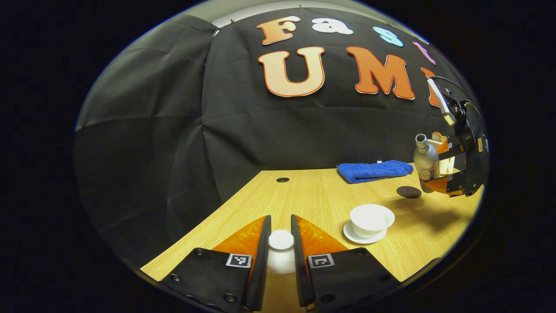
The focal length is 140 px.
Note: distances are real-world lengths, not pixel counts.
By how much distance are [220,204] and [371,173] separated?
0.801 meters

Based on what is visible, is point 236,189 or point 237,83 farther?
point 236,189

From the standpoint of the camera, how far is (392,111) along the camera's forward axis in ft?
1.546

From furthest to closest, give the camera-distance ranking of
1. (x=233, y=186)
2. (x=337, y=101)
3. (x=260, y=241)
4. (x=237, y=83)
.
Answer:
(x=233, y=186) → (x=237, y=83) → (x=337, y=101) → (x=260, y=241)

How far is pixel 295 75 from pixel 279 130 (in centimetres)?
31.3

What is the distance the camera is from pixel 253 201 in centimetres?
41.4

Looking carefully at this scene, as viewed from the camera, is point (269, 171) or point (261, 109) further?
point (269, 171)

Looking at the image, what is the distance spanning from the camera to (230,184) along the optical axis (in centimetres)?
72.1

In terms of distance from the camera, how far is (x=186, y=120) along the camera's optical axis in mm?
527

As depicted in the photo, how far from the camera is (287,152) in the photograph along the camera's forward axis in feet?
2.163

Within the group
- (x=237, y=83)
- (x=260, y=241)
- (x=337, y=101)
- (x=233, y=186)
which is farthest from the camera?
(x=233, y=186)

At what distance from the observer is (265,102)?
0.607 m

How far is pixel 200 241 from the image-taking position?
0.206 meters

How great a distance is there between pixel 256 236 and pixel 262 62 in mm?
777

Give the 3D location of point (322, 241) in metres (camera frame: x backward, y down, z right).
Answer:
(-0.087, 0.072, 0.034)

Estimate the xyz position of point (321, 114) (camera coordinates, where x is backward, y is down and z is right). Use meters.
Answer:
(-0.573, -0.232, 0.190)

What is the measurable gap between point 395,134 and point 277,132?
60.9cm

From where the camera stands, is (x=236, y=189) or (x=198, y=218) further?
(x=236, y=189)

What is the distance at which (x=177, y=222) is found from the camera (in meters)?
0.439

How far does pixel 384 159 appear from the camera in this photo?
56.5cm

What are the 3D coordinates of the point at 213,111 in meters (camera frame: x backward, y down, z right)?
(-0.630, -0.288, -0.338)

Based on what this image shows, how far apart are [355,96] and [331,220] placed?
0.583m

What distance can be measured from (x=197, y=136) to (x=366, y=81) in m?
0.875
